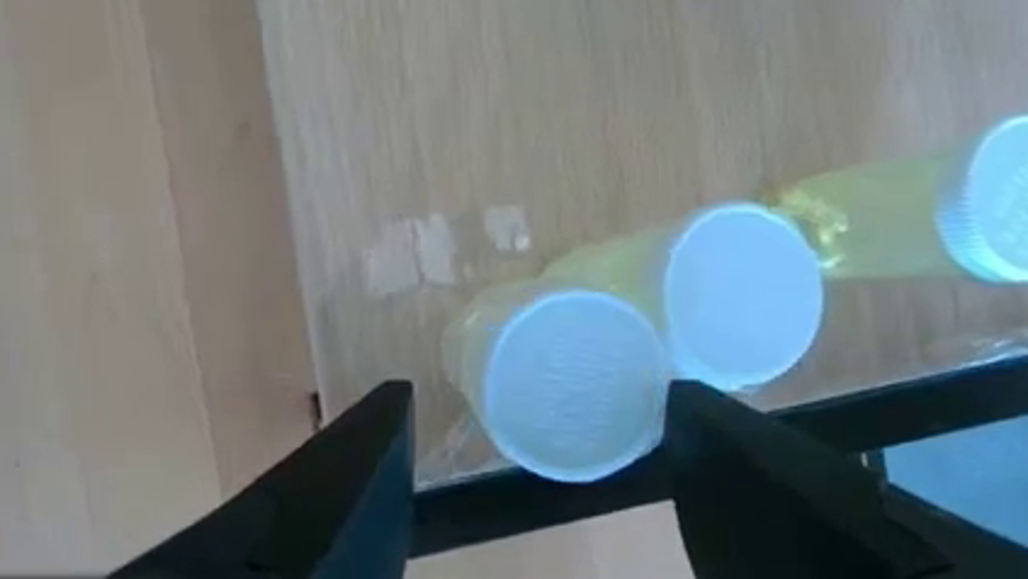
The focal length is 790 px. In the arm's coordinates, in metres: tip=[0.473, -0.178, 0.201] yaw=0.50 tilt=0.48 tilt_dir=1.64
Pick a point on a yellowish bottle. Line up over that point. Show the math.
Yellowish bottle: pixel (572, 380)
Spot straight below the gripper: (531, 432)
Error right in the image ≈ 0.005 m
Error up in the image ≈ 0.007 m
Image right, in the arm's axes = (cos(yaw), sin(yaw)) = (cos(0.50), sin(0.50)) = (0.878, 0.479)
Image up, in the arm's axes = (-sin(yaw), cos(yaw)) = (-0.479, 0.878)
Move = error right × image right + error up × image up = 0.005 × (0.878, 0.479) + 0.007 × (-0.479, 0.878) = (0.001, 0.009) m
Goal = tip + move = (0.473, -0.178) + (0.001, 0.009) = (0.474, -0.169) m
Distance to move = √(0.001² + 0.009²) = 0.009 m
Lined up already (within 0.02 m)? 0.009 < 0.02, so yes
